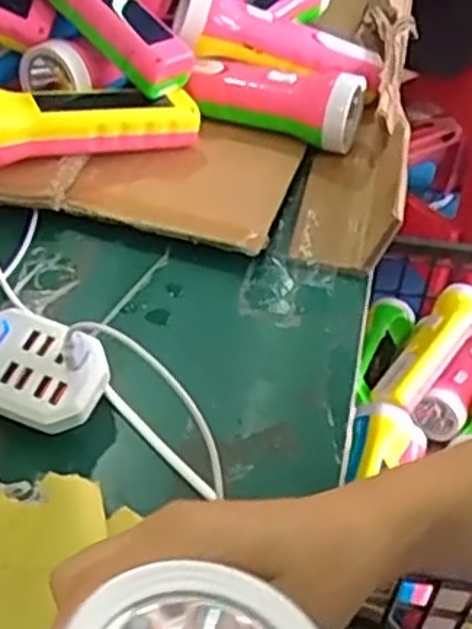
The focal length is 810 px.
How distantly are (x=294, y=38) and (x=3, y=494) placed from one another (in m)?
0.399

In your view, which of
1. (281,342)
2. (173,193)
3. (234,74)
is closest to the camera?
(281,342)

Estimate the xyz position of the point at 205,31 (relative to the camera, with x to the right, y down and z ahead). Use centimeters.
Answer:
(-2.2, -19.9, 57.6)

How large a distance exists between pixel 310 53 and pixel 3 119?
0.767 ft

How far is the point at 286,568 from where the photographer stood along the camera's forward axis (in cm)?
27.1

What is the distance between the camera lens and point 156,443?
0.398 m

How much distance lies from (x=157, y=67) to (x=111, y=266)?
140 millimetres

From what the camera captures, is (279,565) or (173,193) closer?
(279,565)

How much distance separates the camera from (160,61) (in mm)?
529

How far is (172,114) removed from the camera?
55.2 centimetres

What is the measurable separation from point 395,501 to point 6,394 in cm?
18.8

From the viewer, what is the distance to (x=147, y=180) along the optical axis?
537 mm

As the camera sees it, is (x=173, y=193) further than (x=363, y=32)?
No

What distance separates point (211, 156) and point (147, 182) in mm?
54

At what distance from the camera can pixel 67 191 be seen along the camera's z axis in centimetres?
51.6

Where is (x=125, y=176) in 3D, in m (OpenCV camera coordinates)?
(-0.073, -0.091, 0.534)

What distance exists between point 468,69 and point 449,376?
66.0cm

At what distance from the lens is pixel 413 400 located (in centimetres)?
79.3

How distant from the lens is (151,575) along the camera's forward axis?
16.6 centimetres

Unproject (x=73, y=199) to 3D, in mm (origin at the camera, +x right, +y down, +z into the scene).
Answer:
(-103, -73, 513)

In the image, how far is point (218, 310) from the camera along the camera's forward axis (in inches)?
18.64

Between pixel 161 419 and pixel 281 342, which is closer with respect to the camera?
pixel 161 419

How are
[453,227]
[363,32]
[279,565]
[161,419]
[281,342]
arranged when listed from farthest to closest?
1. [453,227]
2. [363,32]
3. [281,342]
4. [161,419]
5. [279,565]
